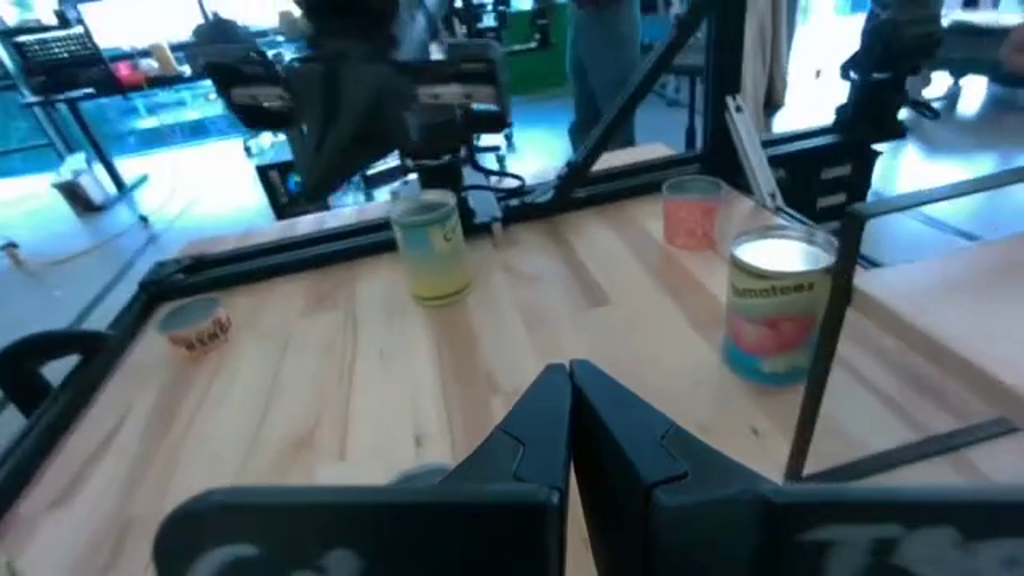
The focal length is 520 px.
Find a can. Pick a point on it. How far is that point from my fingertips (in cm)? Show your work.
Where the fingertips would meet: pixel (565, 384), depth ≈ 11.0 cm
Can: pixel (780, 255), depth ≈ 33.6 cm
Forward = object depth - fingertip depth = 33.6 - 11.0 = 22.6 cm
Right of the fingertips ≈ 16.1 cm
Down from the fingertips ≈ -4.4 cm
Straight-line distance = √(forward² + right² + down²) = √(22.6² + 16.1² + (-4.4)²) = 28.1 cm
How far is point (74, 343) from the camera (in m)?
0.498
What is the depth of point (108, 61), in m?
3.101
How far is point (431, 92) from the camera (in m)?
0.295
